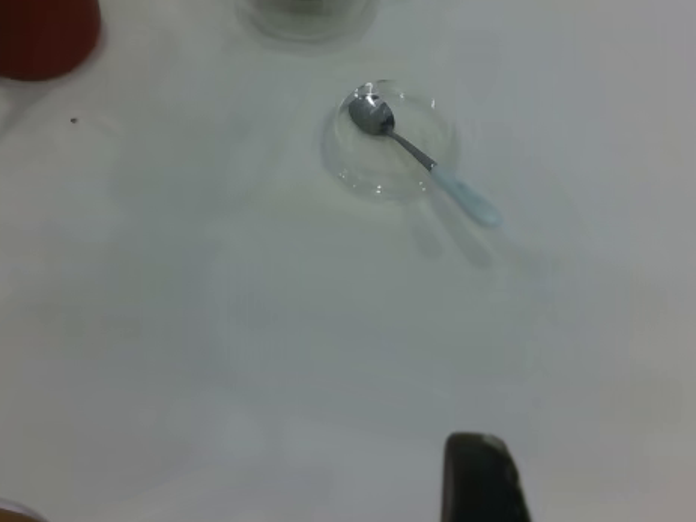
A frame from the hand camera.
- distance camera to the point at (227, 71) (centimetres): 60.6
- distance from the point at (666, 235) to the point at (142, 453) (centimetres): 32.7
- the point at (666, 235) camera depth (centimetres): 55.4
- the point at (142, 453) observed depth (centimetres): 47.0
